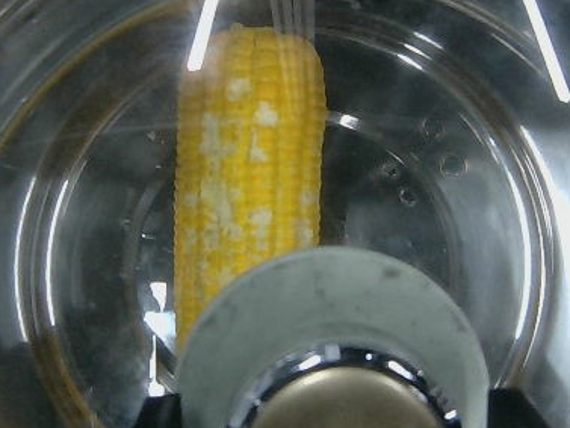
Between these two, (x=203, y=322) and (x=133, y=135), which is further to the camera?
(x=133, y=135)

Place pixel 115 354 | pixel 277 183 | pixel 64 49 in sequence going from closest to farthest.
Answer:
1. pixel 64 49
2. pixel 277 183
3. pixel 115 354

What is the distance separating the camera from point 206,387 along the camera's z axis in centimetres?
15.5

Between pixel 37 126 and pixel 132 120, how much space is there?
0.048 meters

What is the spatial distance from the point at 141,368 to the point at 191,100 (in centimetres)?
11.3

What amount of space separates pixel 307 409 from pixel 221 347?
3.2 cm

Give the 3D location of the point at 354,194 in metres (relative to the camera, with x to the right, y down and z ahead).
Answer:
(0.028, -0.008, 0.286)

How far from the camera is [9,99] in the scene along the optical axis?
0.609 ft

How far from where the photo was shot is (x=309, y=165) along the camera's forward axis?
0.749 ft

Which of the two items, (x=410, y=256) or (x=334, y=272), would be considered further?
(x=410, y=256)

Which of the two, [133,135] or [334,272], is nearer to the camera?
[334,272]

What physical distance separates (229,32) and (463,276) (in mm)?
138

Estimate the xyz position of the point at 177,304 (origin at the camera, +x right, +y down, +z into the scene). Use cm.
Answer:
(-3.7, 3.1, 24.3)

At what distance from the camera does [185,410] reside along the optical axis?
15.6cm

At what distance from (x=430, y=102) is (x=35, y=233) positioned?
0.148 meters

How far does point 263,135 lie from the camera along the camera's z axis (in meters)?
0.217

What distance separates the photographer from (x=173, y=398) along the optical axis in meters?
0.153

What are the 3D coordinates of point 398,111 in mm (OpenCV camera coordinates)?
(43, -39, 263)

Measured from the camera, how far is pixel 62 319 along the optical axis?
10.34 inches

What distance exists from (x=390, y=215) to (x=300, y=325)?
0.471 ft

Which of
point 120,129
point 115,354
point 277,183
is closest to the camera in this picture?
point 277,183

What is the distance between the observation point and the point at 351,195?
0.286 m

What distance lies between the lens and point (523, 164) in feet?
0.811
